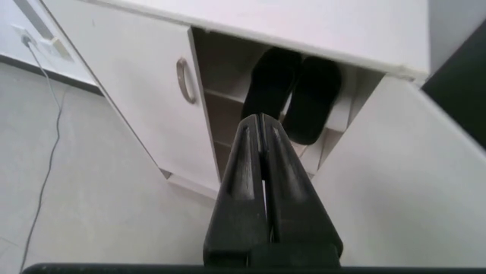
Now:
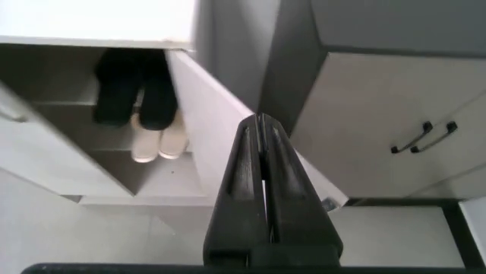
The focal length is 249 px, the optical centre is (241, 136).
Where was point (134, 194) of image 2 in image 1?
hidden
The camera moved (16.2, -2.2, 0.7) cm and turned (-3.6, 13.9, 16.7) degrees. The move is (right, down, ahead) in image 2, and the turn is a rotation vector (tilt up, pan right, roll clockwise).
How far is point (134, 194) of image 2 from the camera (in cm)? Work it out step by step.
Same point in image 1: hidden, so can't triangulate
Estimated depth ≈ 89.9 cm
